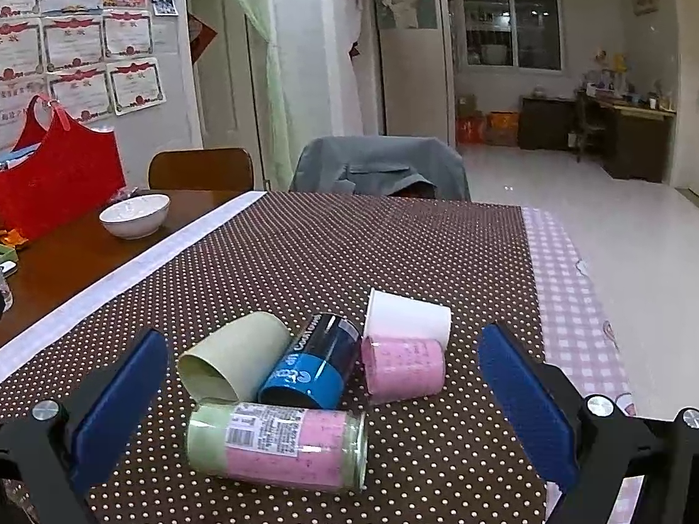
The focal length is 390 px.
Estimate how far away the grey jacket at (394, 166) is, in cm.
113.5
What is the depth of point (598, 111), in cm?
331.8
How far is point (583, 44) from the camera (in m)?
3.63
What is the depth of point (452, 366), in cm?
36.6
